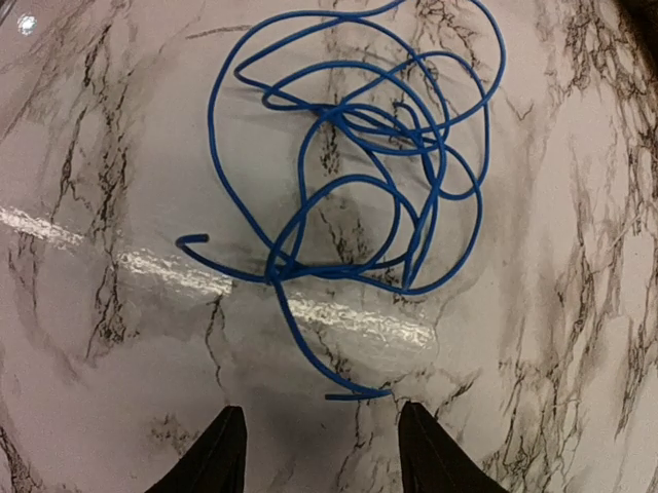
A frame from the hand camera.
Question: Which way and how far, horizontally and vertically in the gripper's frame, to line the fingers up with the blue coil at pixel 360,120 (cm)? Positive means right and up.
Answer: (1.4, 7.4)

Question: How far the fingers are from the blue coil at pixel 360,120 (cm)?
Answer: 10.2

